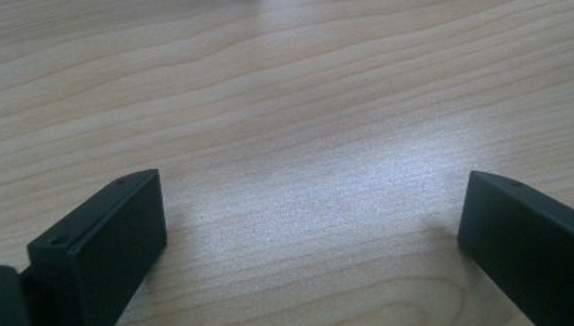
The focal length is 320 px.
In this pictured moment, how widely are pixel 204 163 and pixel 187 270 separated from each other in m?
0.035

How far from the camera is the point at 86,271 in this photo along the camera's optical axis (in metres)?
0.057

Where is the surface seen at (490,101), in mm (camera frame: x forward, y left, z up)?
(125, -79, 24)

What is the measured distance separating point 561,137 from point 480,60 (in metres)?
0.042

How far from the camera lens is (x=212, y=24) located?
5.61 inches

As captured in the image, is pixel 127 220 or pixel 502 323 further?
pixel 502 323

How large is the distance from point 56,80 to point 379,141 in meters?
0.129

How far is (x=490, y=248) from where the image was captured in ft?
0.257

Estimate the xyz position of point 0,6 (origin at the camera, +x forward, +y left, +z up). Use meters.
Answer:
(0.147, 0.133, 0.072)

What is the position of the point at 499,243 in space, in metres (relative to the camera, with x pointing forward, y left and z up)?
(0.075, -0.050, -0.019)

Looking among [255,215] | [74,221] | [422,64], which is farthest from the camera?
[422,64]

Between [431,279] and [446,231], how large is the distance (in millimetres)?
16

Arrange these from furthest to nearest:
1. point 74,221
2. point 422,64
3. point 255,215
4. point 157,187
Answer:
point 422,64, point 255,215, point 157,187, point 74,221

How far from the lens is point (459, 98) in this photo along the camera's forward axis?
0.410ft

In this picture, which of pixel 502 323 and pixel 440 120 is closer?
pixel 502 323

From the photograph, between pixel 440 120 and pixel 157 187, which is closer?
pixel 157 187

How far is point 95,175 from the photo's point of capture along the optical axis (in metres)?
0.108

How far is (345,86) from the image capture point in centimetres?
12.7

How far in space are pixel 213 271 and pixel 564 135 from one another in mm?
133

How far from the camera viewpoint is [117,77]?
5.04 inches

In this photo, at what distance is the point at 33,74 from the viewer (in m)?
0.128

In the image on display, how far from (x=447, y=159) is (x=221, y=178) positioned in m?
0.079

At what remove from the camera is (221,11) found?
0.147 meters
